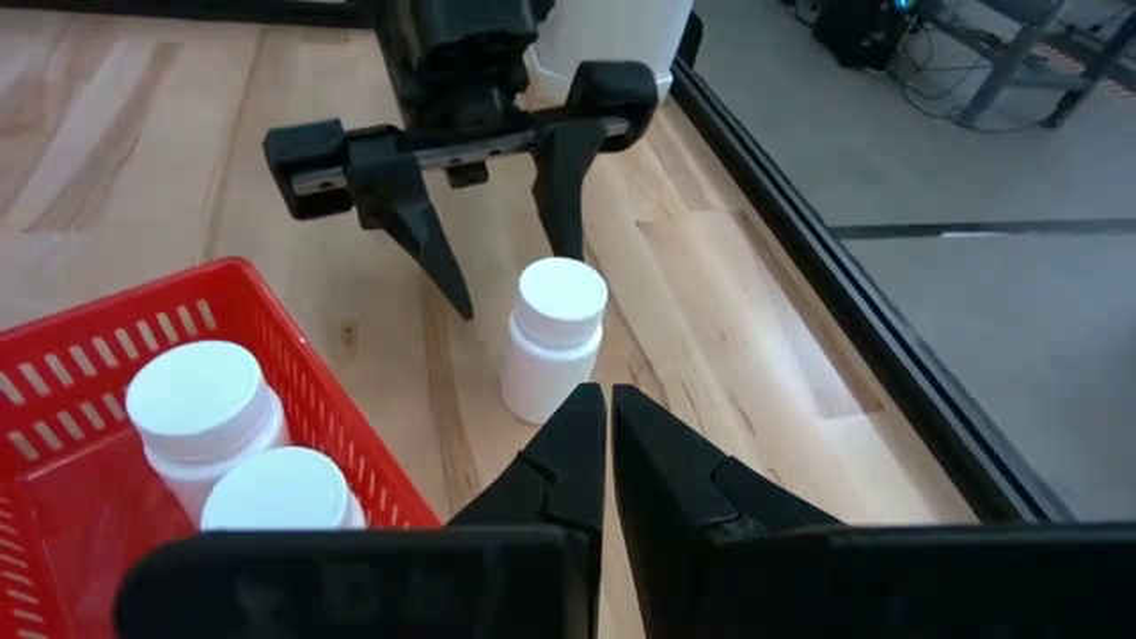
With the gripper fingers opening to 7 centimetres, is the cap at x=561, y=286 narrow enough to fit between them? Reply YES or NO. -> YES.
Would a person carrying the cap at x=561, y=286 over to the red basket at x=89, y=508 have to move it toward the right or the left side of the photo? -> left
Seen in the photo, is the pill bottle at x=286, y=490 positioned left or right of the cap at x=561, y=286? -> left
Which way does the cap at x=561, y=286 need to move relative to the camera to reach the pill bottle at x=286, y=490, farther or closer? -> closer
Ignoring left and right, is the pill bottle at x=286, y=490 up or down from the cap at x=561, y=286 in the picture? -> down
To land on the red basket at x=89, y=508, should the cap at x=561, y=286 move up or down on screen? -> down
